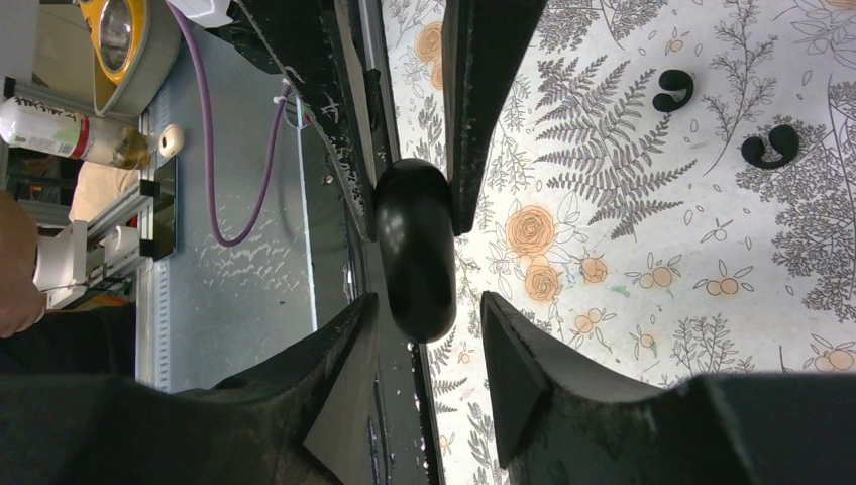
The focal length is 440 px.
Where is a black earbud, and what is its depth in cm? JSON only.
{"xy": [675, 81], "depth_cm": 28.2}
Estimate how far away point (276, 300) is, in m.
0.51
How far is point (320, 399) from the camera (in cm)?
7.2
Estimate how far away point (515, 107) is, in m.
0.36
